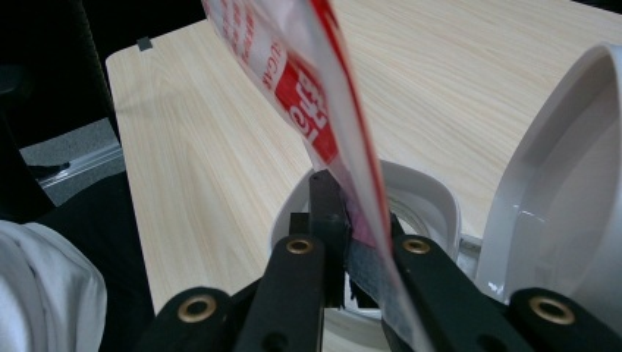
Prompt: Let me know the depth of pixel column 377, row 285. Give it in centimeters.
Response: ~7.9 cm.

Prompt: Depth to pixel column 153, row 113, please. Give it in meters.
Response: ~0.394 m.

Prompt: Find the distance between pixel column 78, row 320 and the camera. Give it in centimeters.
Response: ~28.0 cm.

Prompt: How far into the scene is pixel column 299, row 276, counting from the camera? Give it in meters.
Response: ~0.066 m.

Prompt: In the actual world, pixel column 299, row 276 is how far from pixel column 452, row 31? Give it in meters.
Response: ~0.454 m.

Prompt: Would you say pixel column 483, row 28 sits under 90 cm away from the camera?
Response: Yes.

